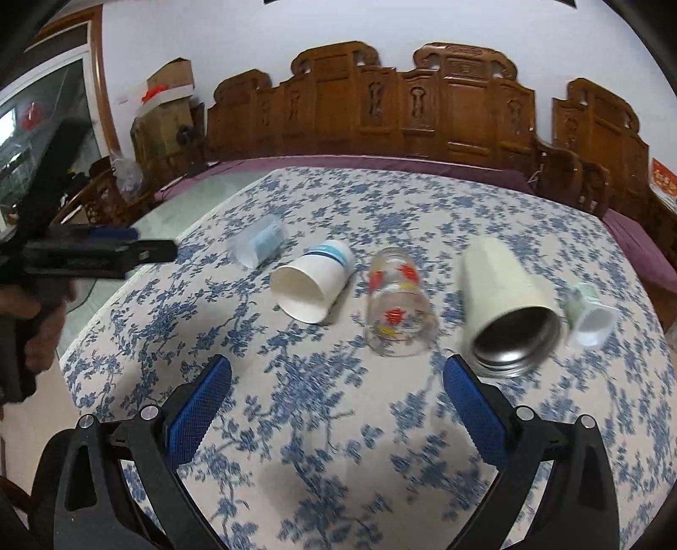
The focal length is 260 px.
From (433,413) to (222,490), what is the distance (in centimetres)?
19.0

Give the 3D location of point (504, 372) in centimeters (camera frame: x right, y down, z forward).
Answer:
(15.7, 8.2, 19.8)

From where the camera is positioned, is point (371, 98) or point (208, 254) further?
point (371, 98)

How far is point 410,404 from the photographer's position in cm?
20.0

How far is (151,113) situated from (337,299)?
2074 mm

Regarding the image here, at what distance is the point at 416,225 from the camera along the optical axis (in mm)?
416

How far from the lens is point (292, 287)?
0.269 m

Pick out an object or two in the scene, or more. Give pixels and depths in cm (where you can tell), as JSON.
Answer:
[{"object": "cream steel-lined tumbler", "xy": [508, 305], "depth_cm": 16.0}, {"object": "blue-flowered tablecloth", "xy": [339, 423], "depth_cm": 19.5}, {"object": "white paper cup", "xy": [311, 286], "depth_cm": 25.3}, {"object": "small green-and-white cup", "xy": [590, 315]}]

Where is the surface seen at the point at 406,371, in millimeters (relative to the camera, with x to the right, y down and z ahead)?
(64, 79, 225)

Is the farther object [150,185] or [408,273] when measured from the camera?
[150,185]

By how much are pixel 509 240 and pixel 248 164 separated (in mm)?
1431

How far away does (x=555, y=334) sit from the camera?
0.529ft

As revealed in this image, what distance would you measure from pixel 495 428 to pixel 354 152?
4.620 feet

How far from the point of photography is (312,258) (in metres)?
0.267

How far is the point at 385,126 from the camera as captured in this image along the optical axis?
112.5 cm

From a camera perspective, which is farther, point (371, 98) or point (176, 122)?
point (176, 122)

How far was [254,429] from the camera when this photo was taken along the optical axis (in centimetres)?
19.4

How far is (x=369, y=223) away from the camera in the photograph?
0.432m
